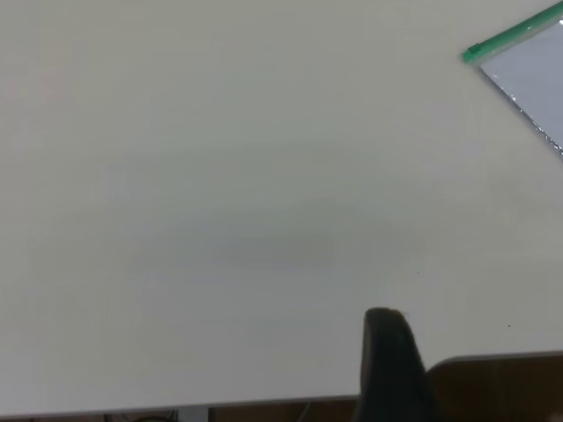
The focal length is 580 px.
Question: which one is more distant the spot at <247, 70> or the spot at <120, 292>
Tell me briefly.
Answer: The spot at <247, 70> is the farther one.

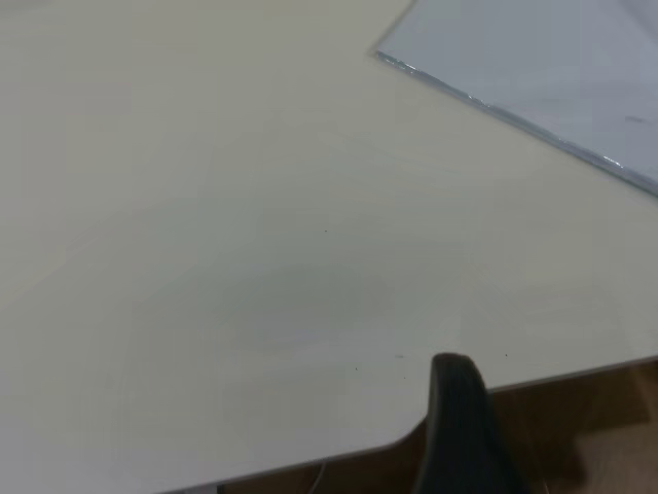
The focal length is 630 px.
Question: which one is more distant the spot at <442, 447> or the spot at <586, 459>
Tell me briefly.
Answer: The spot at <586, 459> is the farther one.

